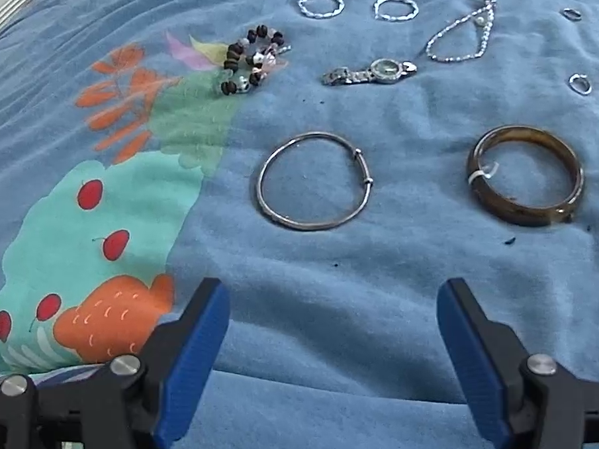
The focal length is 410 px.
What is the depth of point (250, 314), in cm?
18.9
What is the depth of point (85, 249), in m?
0.22
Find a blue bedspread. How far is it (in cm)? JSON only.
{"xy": [73, 184], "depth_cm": 25.3}
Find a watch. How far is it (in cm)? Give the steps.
Pixel: (385, 71)
Opposite edges: (327, 73), (416, 69)
Span in the image = sqrt((416 - 327)^2 + (73 - 69)^2) = 89 px
Real span: about 6.6 cm
Depth = focal length * real span / span in the image = 410 * 6.6 / 89 = 30.4 cm
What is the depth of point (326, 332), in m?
0.18
